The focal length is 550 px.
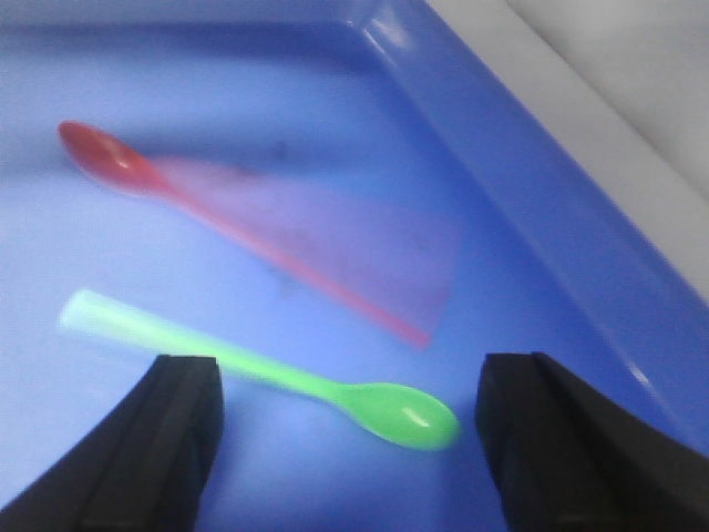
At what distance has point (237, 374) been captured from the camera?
0.163m

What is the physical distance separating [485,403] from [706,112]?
302 millimetres

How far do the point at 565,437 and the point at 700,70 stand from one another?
1.048ft

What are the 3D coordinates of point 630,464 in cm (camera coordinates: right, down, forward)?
(3.6, 2.8, 7.1)

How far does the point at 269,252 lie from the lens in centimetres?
19.8

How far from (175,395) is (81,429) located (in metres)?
0.068

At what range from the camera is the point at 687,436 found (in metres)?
0.197

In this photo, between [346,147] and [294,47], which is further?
[294,47]

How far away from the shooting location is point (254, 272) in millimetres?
192

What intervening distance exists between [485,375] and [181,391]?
0.056m

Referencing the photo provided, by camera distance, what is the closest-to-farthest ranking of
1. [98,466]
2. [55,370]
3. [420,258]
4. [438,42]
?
[98,466]
[55,370]
[420,258]
[438,42]

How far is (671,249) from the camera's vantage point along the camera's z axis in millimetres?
227

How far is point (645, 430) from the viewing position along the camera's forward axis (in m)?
0.081

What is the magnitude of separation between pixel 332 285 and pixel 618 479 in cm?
13.6

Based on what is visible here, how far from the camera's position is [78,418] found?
0.147 m

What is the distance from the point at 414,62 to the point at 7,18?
6.93 inches

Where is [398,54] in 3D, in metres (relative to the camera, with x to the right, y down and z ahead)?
(0.023, -0.098, 0.280)

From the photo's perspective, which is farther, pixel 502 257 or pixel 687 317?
pixel 502 257

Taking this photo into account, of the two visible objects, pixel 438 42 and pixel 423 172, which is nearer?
pixel 423 172

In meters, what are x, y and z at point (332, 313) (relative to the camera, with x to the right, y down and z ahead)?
(-0.007, 0.023, 0.193)

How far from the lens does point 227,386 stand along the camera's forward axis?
15.6cm

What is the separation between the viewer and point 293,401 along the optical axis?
0.536ft

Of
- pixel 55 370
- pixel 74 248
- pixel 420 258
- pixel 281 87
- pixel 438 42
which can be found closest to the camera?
pixel 55 370
